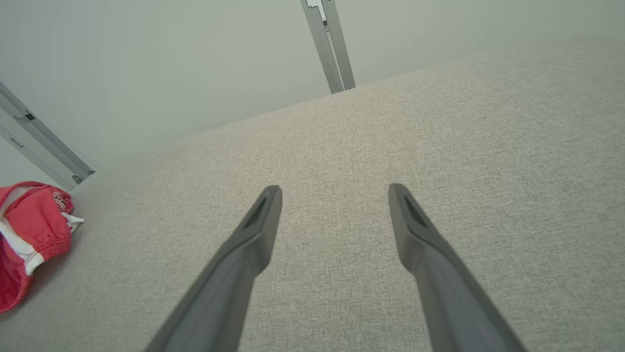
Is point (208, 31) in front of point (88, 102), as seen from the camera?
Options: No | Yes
Yes
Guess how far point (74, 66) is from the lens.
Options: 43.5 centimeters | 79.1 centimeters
79.1 centimeters
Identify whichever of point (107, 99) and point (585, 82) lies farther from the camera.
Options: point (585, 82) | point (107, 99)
point (107, 99)
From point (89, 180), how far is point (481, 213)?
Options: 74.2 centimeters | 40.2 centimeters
74.2 centimeters
